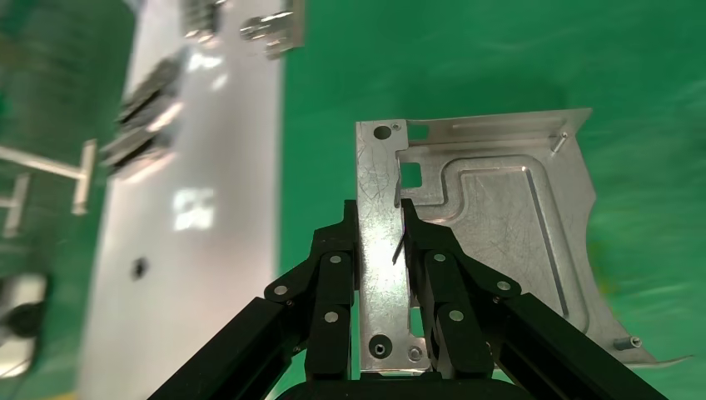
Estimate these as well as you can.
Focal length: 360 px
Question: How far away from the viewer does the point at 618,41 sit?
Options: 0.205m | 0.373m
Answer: 0.205m

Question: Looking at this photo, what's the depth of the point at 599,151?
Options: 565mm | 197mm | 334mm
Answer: 197mm

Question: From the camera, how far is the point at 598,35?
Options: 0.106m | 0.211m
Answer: 0.211m

